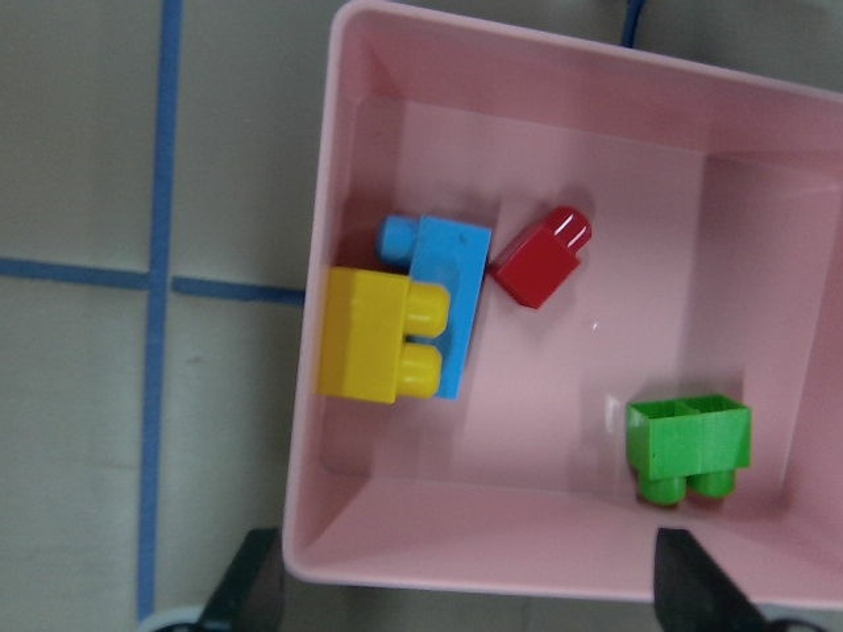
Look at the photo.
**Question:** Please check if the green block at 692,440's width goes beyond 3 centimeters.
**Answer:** Yes

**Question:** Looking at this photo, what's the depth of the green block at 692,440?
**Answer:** 35.8 centimeters

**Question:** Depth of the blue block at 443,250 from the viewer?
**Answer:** 32.9 centimeters

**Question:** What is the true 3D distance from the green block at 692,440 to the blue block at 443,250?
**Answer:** 18.4 centimeters

